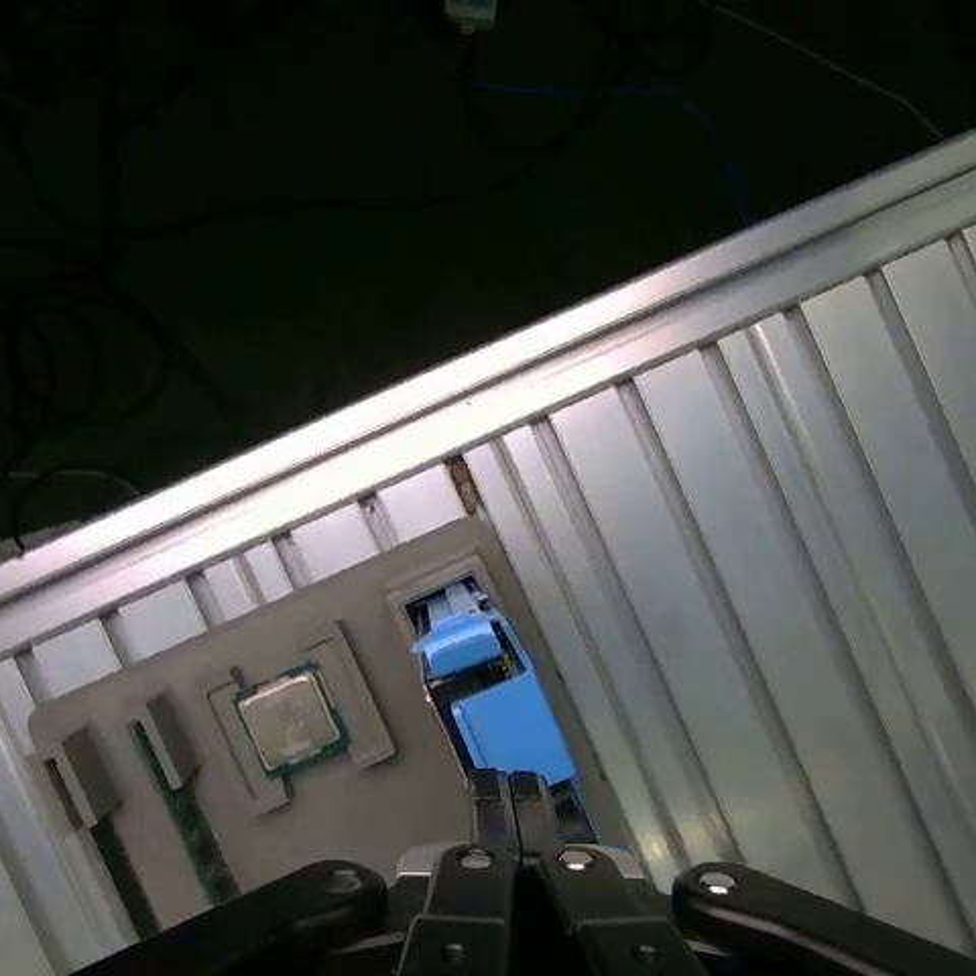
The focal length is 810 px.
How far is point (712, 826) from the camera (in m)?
0.345
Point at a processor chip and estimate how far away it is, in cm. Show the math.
Location: (285, 712)
Endpoints: (273, 679), (308, 762)
Apparent span = √((308 - 273)² + (762 - 679)²) = 90 px
Actual span ≈ 3.6 cm
Depth = focal length × actual span / apparent span = 810 × 3.6 / 90 = 32.4 cm
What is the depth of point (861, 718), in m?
0.347
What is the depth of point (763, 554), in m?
0.346
